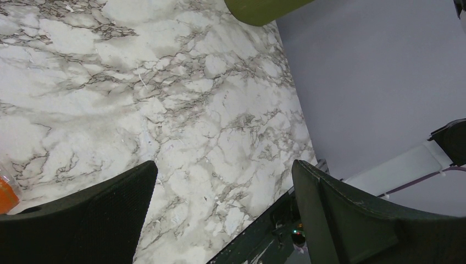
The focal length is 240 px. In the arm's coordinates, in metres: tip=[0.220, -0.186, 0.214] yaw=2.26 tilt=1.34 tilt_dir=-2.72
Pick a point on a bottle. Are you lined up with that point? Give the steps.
Bottle: pixel (10, 190)
Spot straight below the gripper: (96, 191)
Gap right in the picture ≈ -0.081 m
Gap up in the picture ≈ -0.010 m
Picture right, in the arm's axes = (cos(yaw), sin(yaw)) = (cos(2.26), sin(2.26)) = (-0.636, 0.772)
Picture up, in the arm's axes = (-sin(yaw), cos(yaw)) = (-0.772, -0.636)
Move = gap right * picture right + gap up * picture up = -0.081 * (-0.636, 0.772) + (-0.010) * (-0.772, -0.636) = (0.059, -0.056) m
New position = tip + move = (0.220, -0.186) + (0.059, -0.056) = (0.279, -0.242) m
Length of the move = sqrt(0.059^2 + (-0.056)^2) = 0.081 m
Lined up (within 0.02 m)? 0.081 >= 0.02, so no
